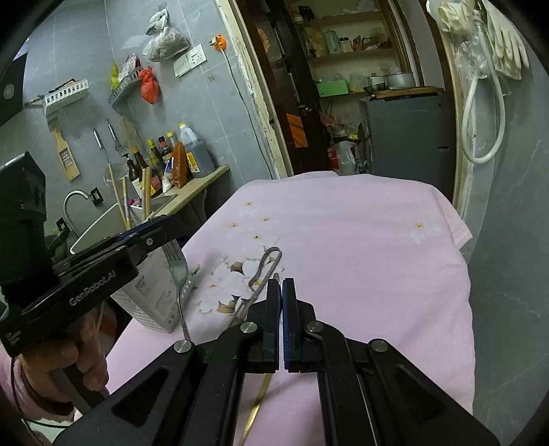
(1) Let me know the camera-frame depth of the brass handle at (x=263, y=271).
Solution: Its depth is about 29.7 cm.
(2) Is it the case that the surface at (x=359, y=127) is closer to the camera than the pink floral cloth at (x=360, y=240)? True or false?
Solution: false
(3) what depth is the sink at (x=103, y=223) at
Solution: Roughly 23.0 cm.
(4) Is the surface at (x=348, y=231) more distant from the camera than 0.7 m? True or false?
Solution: false
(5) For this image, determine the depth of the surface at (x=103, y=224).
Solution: Around 23.1 cm.
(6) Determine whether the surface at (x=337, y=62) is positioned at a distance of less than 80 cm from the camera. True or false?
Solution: false
